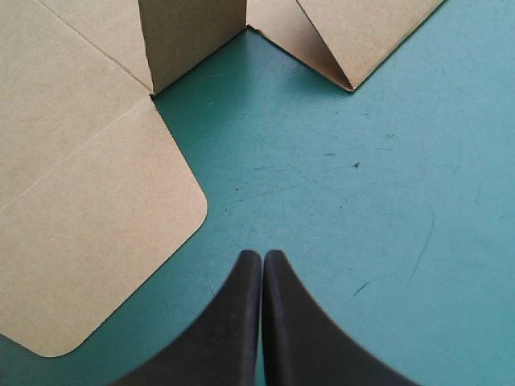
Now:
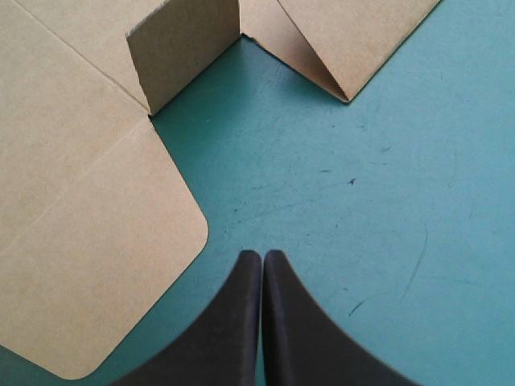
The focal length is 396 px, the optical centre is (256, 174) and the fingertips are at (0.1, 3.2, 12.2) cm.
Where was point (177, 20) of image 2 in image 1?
out of view
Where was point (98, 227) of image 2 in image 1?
[91, 201]
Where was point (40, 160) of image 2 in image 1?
[35, 133]
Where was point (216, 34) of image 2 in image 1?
[224, 18]
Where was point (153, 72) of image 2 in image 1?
[160, 45]
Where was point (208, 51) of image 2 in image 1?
[215, 36]
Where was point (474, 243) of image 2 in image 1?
[481, 227]
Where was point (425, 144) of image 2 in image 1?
[429, 132]
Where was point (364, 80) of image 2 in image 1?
[368, 71]
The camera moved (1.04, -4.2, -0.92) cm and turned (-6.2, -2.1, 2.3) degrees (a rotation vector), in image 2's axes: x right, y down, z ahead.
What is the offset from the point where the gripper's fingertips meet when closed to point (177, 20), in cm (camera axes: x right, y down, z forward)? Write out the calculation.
In image 1: out of view, so can't triangulate
Depth: about 23.6 cm
Right of the camera = (x - centre x) * depth / focal length = (177 - 256) * 23.6 / 396 = -4.7 cm
Down from the camera = (y - centre y) * depth / focal length = (20 - 174) * 23.6 / 396 = -9.2 cm
Offset = (right, down, depth) - fingertips = (-4.7, -9.2, 23.6) - (0.1, 3.2, 12.2) = (-4.8, -12.4, 11.4) cm
Is that point where the fingertips would close? no
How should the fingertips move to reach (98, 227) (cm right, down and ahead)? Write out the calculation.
In image 1: (91, 201)
Lens distortion: small
Corrected for the turn = (91, 201) rotated by (6.2, 2.1, -2.3) degrees = (108, 164)
Shift in y = 164 - 227 = -63 px
Pixels from centre = 164 - 174 = -10 px
Depth = (focal length * move down - pixels from centre * move ahead) / shift = (396 * (-4.2) - (-10) * (-0.92)) / (-63) = (-1663.2 - 9.2) / (-63) = -1672.4 / (-63) = 26.5 cm
Right of the camera = (x - centre x) * depth / focal length = (98 - 256) * 26.5 / 396 = -10.6 cm
Down from the camera = (y - centre y) * depth / focal length = (227 - 174) * 26.5 / 396 = 3.5 cm
Offset = (right, down, depth) - fingertips = (-10.6, 3.5, 26.5) - (0.1, 3.2, 12.2) = (-10.7, 0.3, 14.3) cm
Is that point where the fingertips would close? no
